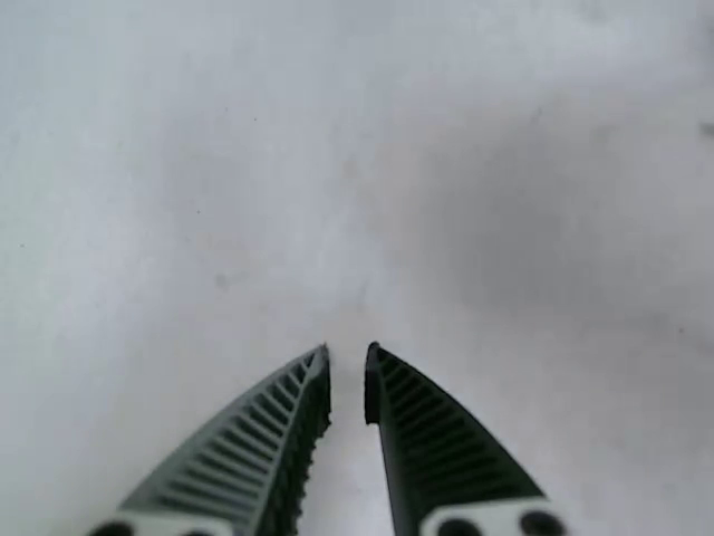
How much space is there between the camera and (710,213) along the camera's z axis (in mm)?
144

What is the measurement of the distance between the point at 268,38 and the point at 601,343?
0.159 metres

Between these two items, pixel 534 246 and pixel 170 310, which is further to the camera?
pixel 170 310

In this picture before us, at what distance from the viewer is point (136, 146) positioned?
7.82 inches

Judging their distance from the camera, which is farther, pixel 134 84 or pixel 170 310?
pixel 134 84

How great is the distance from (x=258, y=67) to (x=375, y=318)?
10.7cm

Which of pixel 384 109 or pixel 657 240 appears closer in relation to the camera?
pixel 657 240

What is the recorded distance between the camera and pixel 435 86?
174 mm

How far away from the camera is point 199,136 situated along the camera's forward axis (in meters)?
0.193

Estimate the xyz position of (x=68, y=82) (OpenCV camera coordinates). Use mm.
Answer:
(-122, -79, 215)

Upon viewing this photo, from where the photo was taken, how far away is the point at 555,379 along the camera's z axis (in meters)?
0.144

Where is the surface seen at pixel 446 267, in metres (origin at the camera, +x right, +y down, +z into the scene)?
(0.029, 0.000, 0.159)

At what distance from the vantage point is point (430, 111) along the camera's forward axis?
6.78 inches

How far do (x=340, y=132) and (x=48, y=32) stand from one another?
15.1 cm

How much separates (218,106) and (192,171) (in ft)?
0.089

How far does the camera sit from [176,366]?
0.173 m

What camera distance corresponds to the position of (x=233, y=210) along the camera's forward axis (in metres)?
0.182

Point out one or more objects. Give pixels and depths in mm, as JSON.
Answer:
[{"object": "bare desk", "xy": [335, 168], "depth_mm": 176}]
